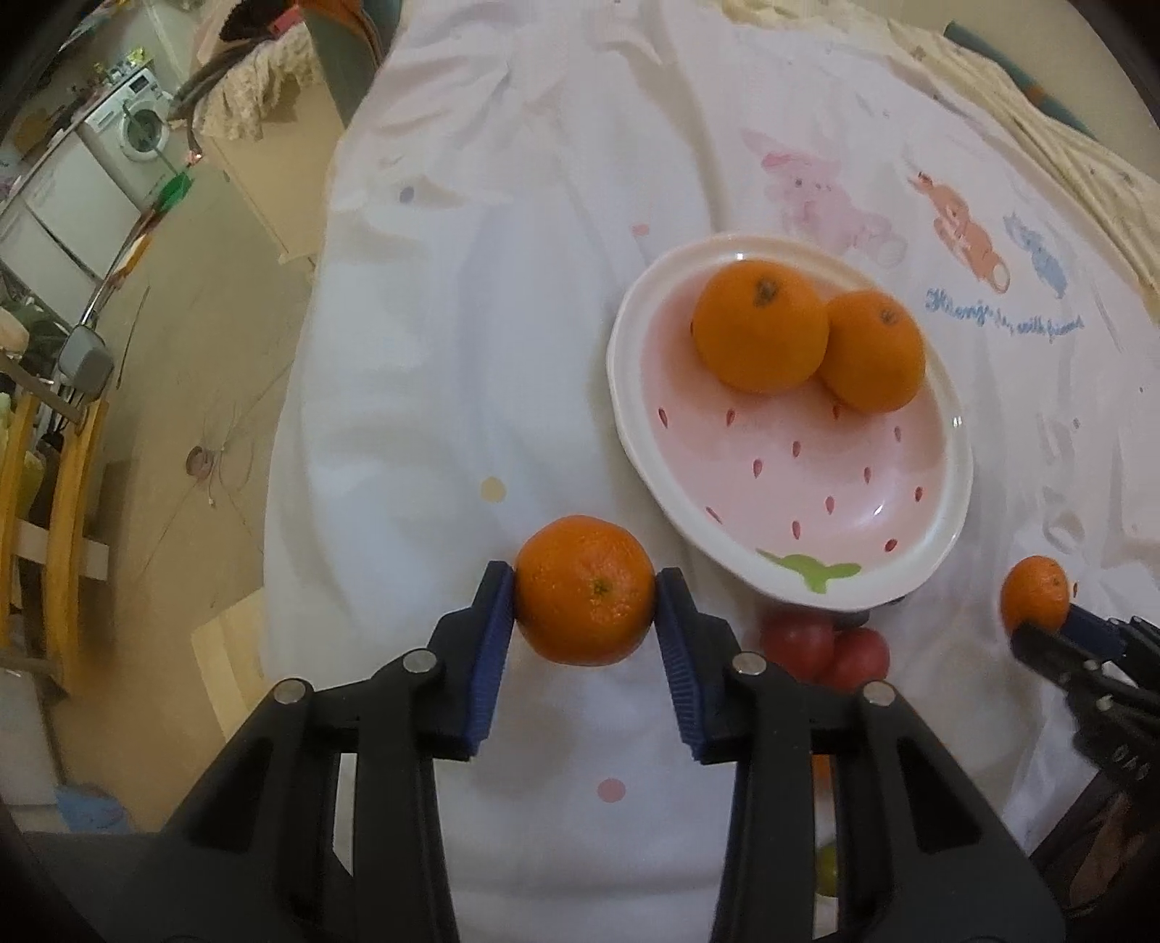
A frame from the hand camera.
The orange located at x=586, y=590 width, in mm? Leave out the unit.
36
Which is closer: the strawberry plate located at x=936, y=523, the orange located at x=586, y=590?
orange
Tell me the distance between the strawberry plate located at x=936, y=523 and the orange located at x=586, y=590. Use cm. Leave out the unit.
17.9
